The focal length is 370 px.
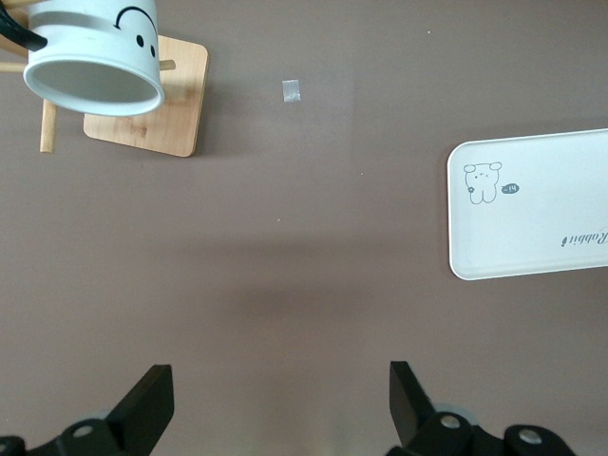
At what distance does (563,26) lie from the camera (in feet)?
1.748

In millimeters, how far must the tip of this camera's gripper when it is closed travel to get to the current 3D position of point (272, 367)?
483

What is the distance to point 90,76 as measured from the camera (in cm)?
30.0

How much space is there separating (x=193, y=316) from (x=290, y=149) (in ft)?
1.015

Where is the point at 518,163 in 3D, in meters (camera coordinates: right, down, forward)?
(0.327, -0.106, 0.566)

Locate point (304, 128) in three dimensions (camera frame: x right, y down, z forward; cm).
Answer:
(-0.4, -15.4, 54.9)

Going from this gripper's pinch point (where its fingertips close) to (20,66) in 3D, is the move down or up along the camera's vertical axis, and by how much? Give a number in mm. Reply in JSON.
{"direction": "up", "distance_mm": 229}

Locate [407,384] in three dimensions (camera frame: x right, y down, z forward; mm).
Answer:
(35, 53, 128)

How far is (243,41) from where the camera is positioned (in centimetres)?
52.5

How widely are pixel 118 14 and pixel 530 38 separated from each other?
0.554 meters

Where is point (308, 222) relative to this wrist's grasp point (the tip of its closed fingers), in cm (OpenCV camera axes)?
(1.2, -7.7, 41.0)

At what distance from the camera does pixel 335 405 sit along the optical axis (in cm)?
63.1

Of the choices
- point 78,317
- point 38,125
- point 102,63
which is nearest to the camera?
point 102,63

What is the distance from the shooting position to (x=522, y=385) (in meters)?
0.635

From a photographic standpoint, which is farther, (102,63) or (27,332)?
(27,332)

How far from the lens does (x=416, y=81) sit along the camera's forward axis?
541mm

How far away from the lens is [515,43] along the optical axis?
535 millimetres

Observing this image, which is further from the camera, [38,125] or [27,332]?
[27,332]

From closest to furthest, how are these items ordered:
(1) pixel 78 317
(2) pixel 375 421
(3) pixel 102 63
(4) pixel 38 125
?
(3) pixel 102 63 < (4) pixel 38 125 < (1) pixel 78 317 < (2) pixel 375 421

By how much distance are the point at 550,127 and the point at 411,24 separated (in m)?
0.264

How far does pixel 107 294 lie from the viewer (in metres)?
0.587

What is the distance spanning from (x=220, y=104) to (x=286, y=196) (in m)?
0.165

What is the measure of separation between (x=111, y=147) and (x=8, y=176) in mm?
164

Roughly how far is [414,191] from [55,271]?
57.9 centimetres

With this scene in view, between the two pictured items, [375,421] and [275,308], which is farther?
[375,421]

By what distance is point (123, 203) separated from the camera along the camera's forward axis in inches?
22.13

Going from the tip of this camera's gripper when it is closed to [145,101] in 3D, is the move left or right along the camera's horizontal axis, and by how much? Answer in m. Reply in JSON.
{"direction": "left", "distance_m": 0.133}
